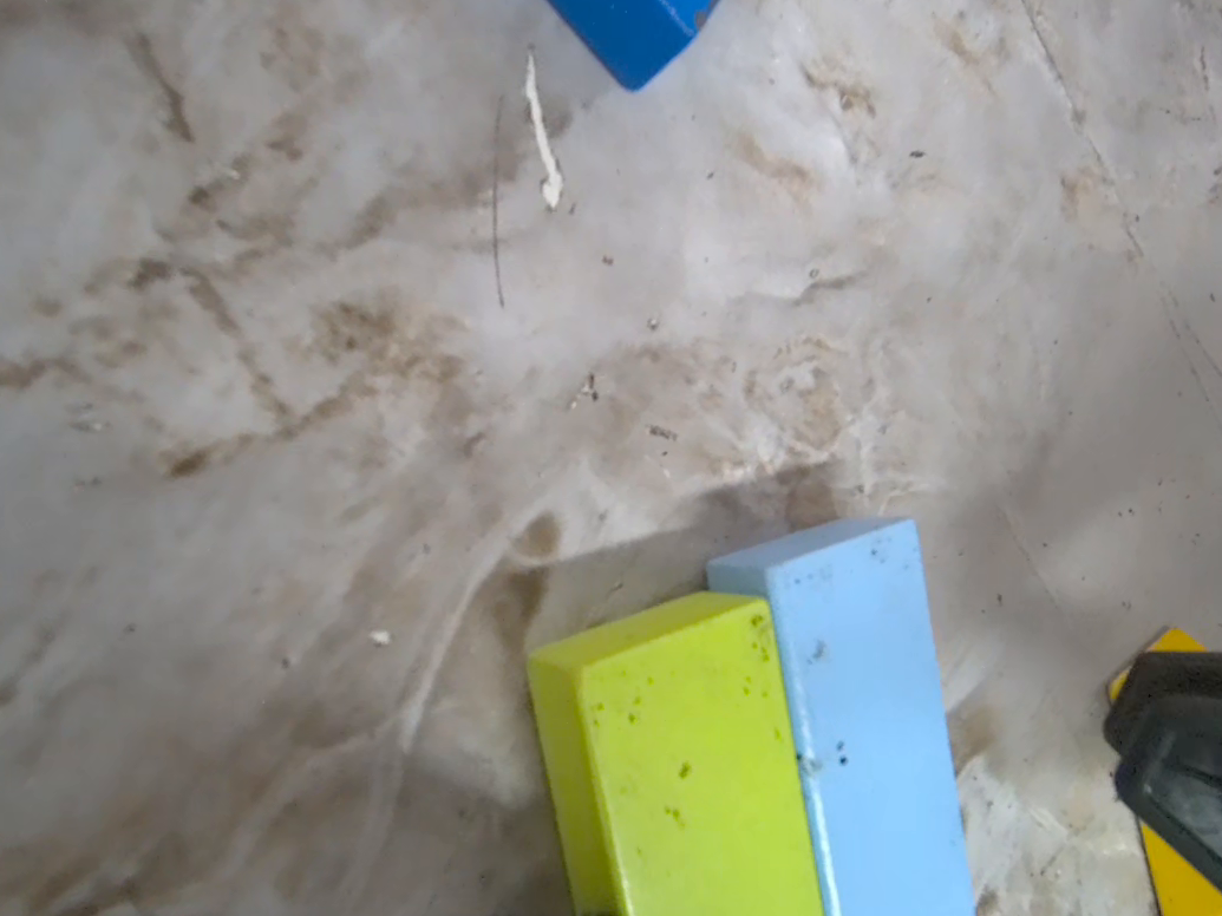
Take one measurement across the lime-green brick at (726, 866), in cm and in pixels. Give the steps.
Actual size ≈ 3.2 cm
Edge pixels: (574, 896), (811, 850)
Size in the image = √((811 - 574)² + (896 - 850)²) = 241 px
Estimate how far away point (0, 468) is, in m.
0.079
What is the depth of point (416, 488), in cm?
9.8
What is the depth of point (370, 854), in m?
0.095
